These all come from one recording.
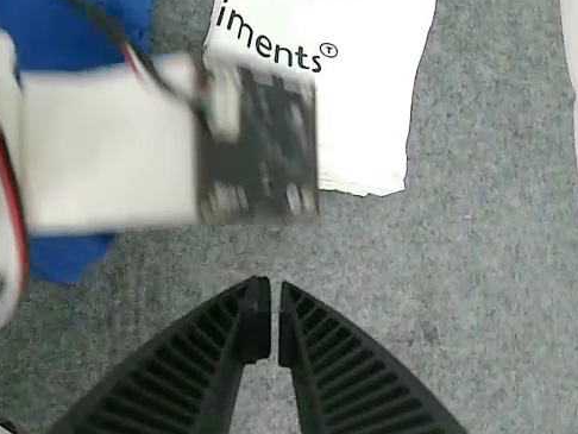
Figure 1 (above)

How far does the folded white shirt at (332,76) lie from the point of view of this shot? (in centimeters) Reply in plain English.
I'd estimate 32.9 cm.

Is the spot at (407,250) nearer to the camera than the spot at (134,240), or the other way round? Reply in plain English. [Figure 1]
The spot at (134,240), I think.

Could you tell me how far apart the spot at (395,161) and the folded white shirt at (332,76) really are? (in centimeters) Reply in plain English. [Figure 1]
The distance is about 6.6 cm.

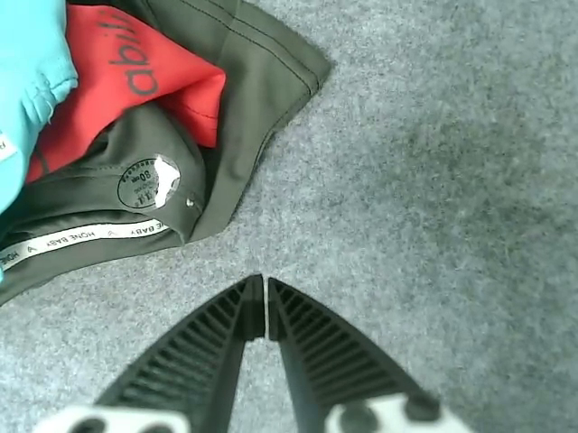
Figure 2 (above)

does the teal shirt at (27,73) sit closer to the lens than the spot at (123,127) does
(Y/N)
Y

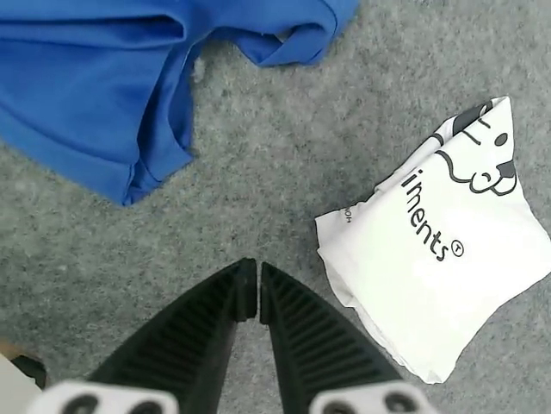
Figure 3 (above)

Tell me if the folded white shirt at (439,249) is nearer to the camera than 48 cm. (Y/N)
Y

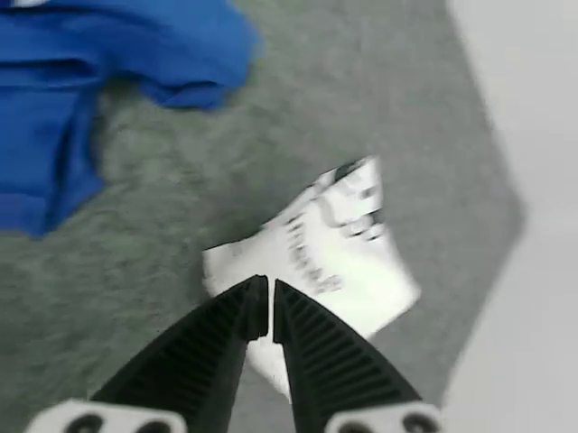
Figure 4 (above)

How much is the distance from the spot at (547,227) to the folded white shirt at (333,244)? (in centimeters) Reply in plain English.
That's roughly 43.4 cm.

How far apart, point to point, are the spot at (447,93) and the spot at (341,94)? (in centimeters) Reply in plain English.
Around 16.1 cm.

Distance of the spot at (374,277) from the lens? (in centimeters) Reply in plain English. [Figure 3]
Somewhere near 24.2 cm.

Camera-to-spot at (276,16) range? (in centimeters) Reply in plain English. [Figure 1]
32.0 cm from the camera.

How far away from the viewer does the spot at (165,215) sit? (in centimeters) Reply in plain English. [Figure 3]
Around 20.8 cm.

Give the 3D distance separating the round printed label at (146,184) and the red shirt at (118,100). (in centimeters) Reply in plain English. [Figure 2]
4.3 cm

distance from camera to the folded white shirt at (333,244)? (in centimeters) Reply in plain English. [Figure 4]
Around 32.8 cm.

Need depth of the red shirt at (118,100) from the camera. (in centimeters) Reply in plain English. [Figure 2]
I'd say 17.1 cm.

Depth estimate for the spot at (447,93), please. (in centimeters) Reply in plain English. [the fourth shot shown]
I'd estimate 43.4 cm.

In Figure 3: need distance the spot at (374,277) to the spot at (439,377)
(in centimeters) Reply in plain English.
Somewhere around 9.5 cm.

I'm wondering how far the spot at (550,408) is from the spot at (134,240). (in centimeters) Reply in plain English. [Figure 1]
They're about 35.4 cm apart.

